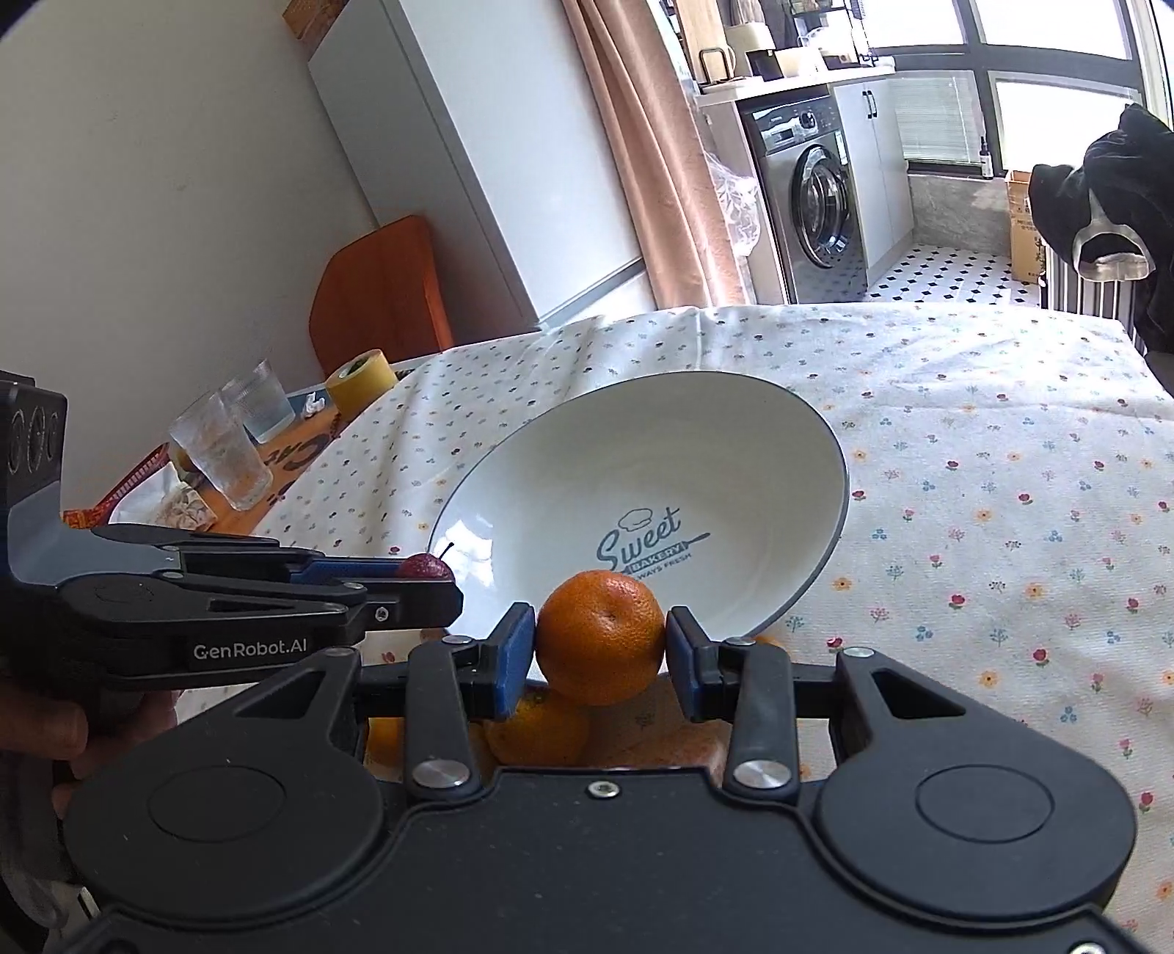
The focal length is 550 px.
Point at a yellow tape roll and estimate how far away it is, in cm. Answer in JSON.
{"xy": [365, 379], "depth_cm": 55.2}
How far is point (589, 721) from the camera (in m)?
0.193
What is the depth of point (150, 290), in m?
0.897
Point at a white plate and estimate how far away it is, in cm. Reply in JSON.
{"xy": [703, 485], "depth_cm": 28.6}
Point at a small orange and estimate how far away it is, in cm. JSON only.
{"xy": [601, 627], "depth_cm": 12.8}
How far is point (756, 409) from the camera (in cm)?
28.4
